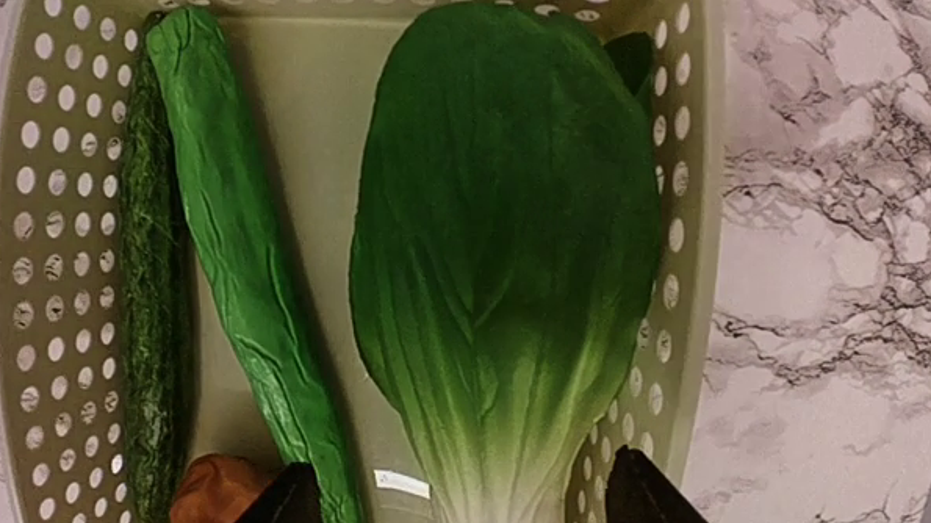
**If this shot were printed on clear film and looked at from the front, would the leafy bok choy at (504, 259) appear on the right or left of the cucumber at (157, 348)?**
Right.

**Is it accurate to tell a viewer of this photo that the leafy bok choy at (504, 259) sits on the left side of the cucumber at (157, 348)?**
No.

